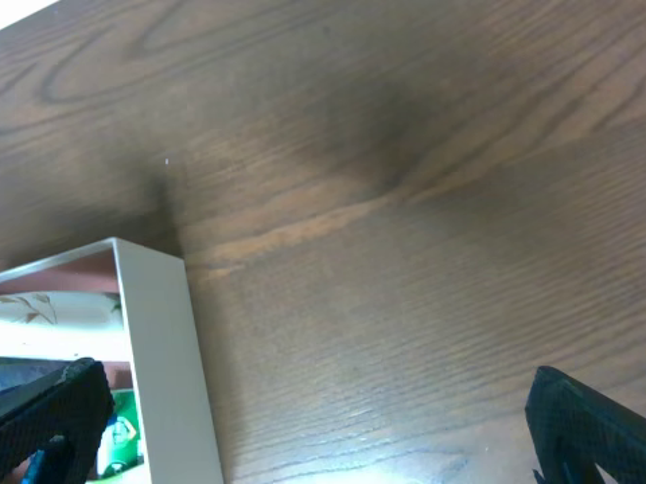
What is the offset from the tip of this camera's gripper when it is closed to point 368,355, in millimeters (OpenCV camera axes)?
(36, 50, 229)

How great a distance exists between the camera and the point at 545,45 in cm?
34.6

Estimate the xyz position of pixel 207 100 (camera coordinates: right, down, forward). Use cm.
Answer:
(-10.5, -13.0, 39.5)

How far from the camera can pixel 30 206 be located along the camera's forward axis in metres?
0.41

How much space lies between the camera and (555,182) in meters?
0.32

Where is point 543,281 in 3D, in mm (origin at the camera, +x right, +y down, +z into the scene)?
(156, 28, 312)

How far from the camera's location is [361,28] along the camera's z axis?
38.0 cm

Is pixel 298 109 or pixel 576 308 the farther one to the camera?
pixel 298 109

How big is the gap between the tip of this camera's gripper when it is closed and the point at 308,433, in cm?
24.9

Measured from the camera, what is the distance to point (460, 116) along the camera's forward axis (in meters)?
0.35

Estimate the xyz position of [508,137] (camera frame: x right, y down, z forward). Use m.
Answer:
(0.142, -0.080, 0.337)

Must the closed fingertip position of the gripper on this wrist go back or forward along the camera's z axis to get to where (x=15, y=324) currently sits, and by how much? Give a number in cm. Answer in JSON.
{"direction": "forward", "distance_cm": 9.9}

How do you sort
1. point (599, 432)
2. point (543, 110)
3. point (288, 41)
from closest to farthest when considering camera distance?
point (599, 432), point (543, 110), point (288, 41)

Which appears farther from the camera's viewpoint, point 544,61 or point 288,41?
point 288,41

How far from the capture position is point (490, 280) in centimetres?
31.9

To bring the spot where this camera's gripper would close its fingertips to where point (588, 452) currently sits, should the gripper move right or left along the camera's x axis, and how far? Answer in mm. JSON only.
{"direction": "right", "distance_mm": 49}

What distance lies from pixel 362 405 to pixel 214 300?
142mm

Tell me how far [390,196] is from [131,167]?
237 mm

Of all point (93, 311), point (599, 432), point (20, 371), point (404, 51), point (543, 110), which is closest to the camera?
point (599, 432)

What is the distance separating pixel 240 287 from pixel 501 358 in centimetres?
20.2

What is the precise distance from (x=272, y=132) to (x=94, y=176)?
0.573 ft

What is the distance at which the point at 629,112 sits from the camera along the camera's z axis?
0.32 metres

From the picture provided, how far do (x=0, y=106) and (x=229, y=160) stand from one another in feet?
0.89

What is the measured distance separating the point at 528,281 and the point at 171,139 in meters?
0.32

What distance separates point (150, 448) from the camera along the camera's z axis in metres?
0.25

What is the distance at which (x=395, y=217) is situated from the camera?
13.42 inches

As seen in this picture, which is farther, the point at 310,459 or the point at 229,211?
the point at 229,211
